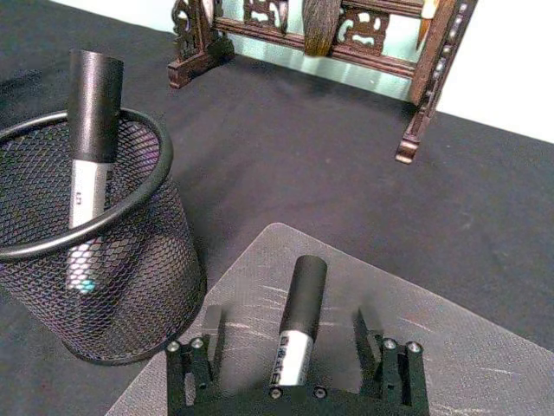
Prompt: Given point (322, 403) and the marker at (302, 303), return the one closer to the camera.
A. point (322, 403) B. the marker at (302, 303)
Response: A.

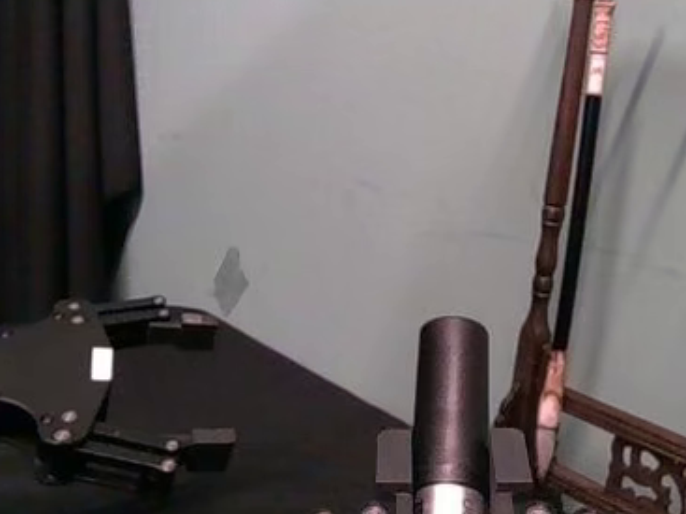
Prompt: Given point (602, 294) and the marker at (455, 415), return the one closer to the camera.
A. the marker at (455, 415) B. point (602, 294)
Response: A.

